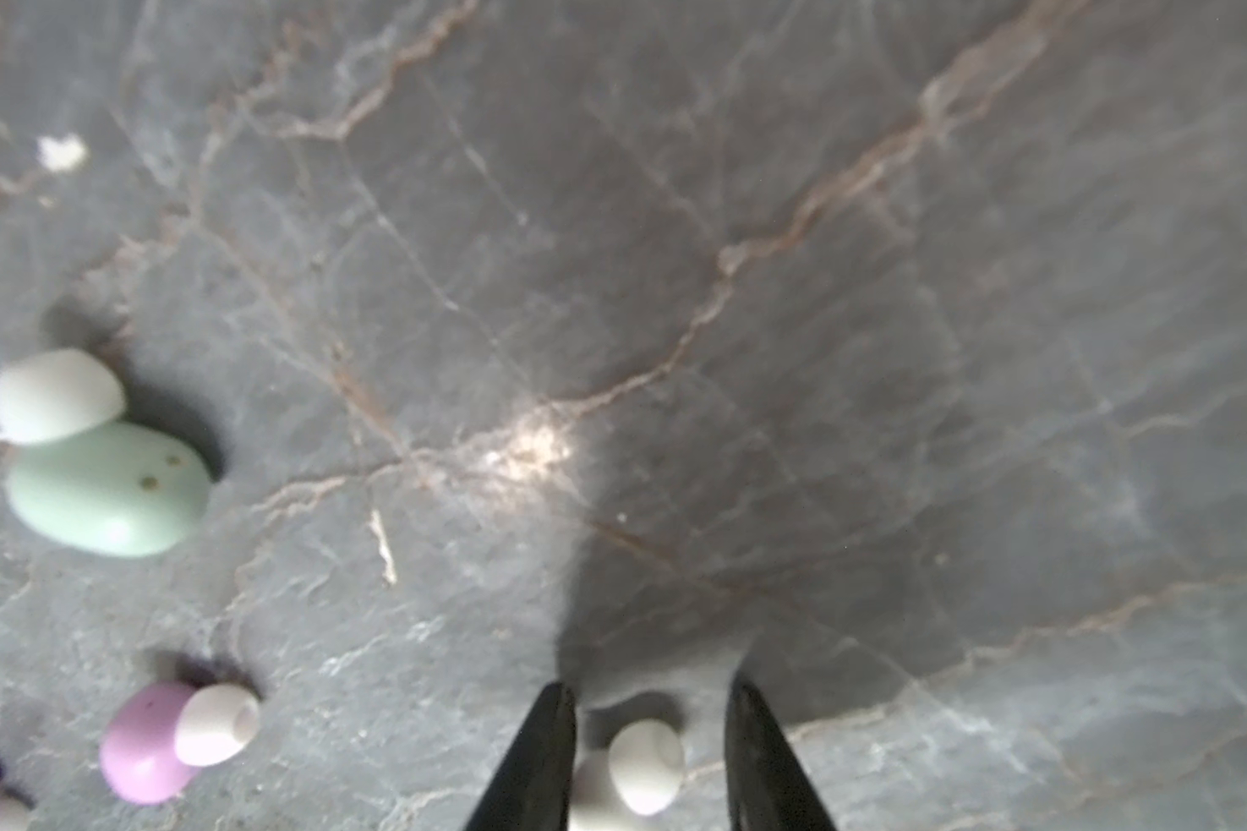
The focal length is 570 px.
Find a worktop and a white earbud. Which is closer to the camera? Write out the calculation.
Worktop: at (840, 275), depth: about 6.2 cm
White earbud: at (629, 795), depth: about 9.4 cm
Comparison: 6.2 < 9.4
Closer: worktop
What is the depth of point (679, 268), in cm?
6.4
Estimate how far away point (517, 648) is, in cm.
9.5
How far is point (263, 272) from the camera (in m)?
0.07
